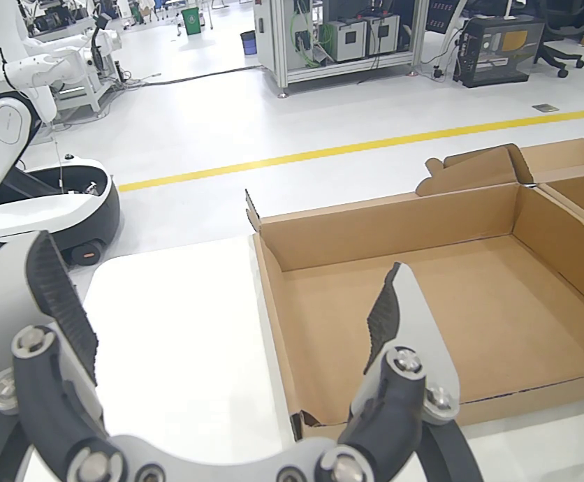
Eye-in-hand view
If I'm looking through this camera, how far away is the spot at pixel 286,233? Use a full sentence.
Looking through the camera, the spot at pixel 286,233 is about 413 mm away.
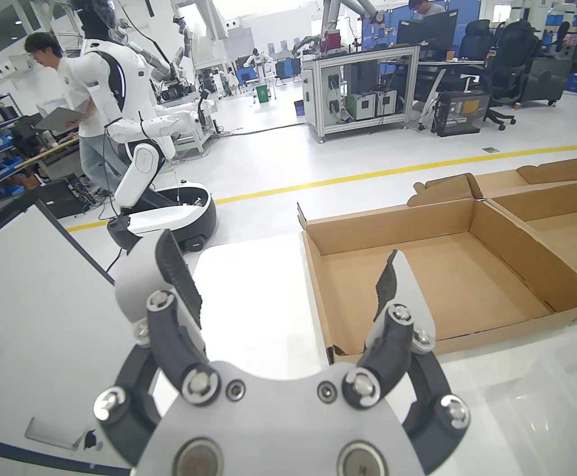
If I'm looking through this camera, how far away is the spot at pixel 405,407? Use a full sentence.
Looking through the camera, the spot at pixel 405,407 is about 221 mm away.
